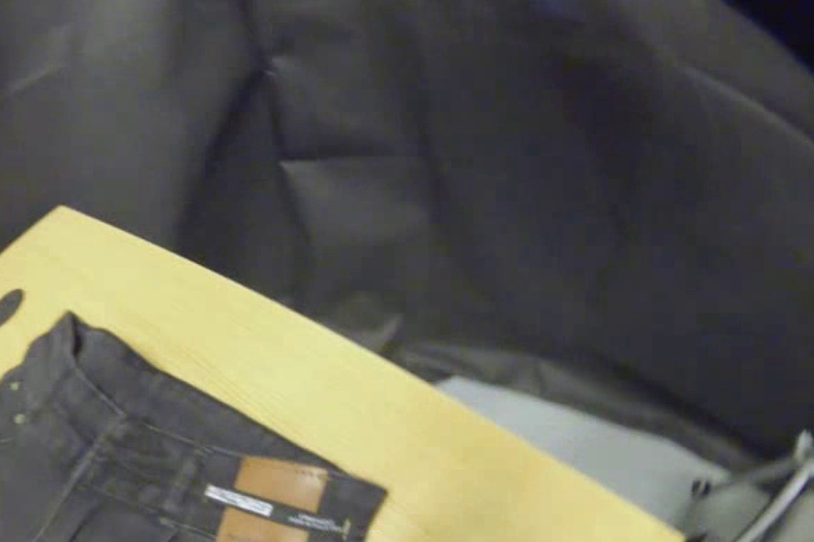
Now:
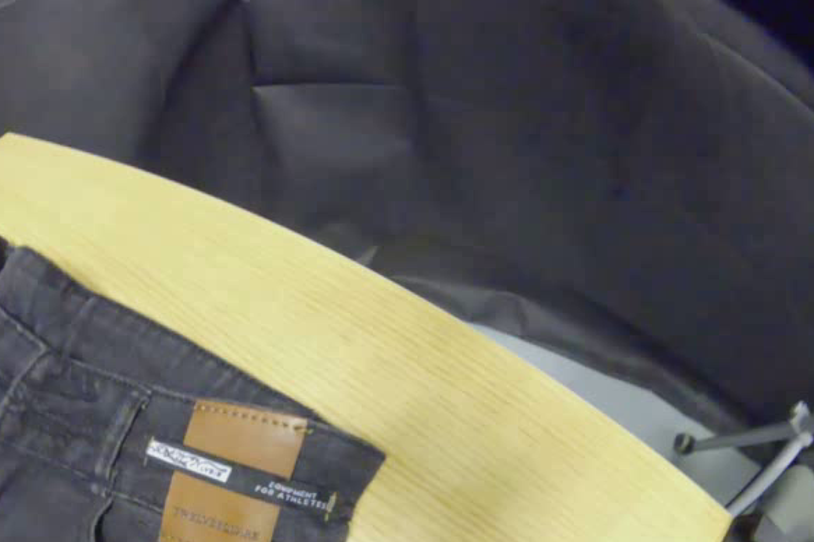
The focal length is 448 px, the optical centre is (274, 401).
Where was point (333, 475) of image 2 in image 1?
[347, 508]
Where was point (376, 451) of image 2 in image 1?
[380, 489]
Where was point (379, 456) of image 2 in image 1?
[382, 492]
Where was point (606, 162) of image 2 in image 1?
[608, 220]
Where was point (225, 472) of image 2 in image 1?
[267, 508]
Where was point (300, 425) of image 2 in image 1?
[323, 474]
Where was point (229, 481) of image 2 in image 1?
[270, 514]
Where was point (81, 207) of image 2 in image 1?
[138, 290]
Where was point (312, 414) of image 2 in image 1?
[331, 465]
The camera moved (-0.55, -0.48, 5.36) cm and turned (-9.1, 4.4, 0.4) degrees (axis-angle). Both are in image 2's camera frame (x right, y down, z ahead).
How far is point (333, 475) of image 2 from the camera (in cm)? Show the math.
In image 1: (347, 508)
Lens distortion: too large to triangulate
Estimated depth ≈ 15.3 cm
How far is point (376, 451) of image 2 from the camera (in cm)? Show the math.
In image 1: (380, 489)
Lens distortion: too large to triangulate
Estimated depth ≈ 15.4 cm
